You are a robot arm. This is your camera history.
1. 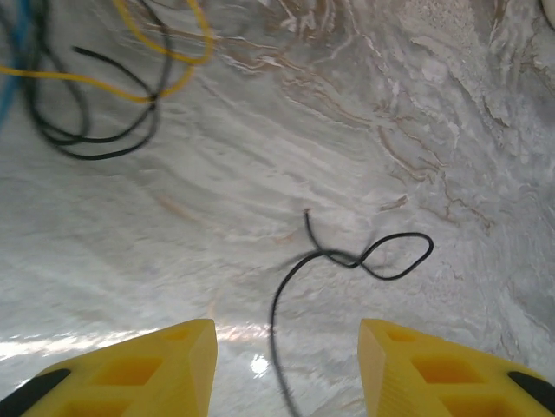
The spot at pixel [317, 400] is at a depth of 204 mm.
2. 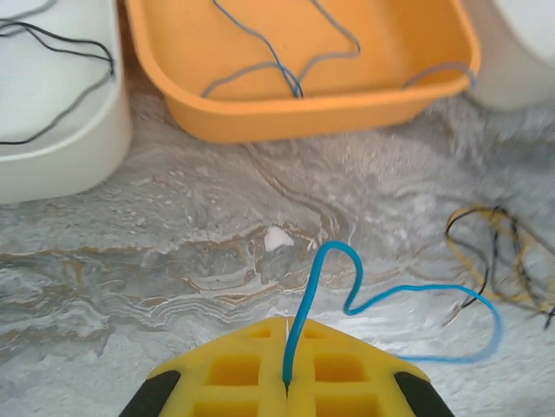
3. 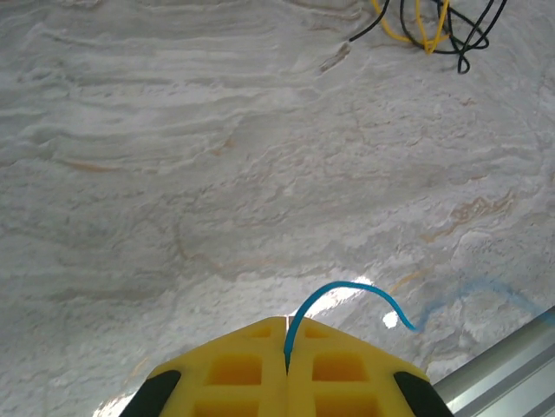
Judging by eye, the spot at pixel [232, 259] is 167 mm from the camera.
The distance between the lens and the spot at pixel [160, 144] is 159 mm.
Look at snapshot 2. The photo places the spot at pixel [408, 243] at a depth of 273 mm.
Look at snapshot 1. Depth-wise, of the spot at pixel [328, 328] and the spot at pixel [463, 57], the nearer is the spot at pixel [328, 328].
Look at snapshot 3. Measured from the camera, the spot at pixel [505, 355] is 211 mm away.
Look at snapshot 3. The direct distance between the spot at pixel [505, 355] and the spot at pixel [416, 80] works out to 179 mm.
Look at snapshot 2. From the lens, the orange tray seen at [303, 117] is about 221 mm away.
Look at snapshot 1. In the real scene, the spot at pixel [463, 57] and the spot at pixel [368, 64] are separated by 86 mm, point to point.
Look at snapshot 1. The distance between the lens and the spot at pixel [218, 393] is 174 mm.
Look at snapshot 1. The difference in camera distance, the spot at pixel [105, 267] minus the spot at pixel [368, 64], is -53 mm.
